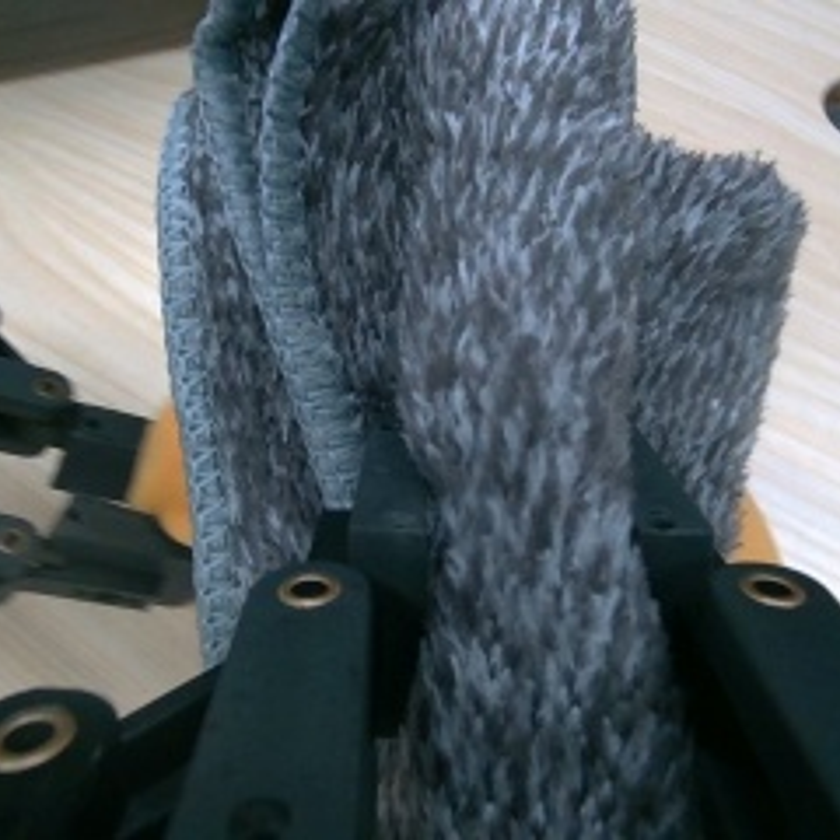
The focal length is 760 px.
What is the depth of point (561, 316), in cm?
7.9
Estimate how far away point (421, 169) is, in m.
0.09
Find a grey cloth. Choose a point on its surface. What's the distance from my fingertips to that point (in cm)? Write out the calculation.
Where the fingertips would meet: at (492, 464), depth ≈ 11.2 cm
Grey cloth: at (516, 351), depth ≈ 7.9 cm
Ahead = object depth − fingertip depth = 7.9 − 11.2 = -3.3 cm
Right of the fingertips ≈ 0.0 cm
Down from the fingertips ≈ -1.4 cm
Distance = √(ahead² + right² + down²) = √((-3.3)² + 0.0² + (-1.4)²) = 3.6 cm
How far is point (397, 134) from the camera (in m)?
0.10
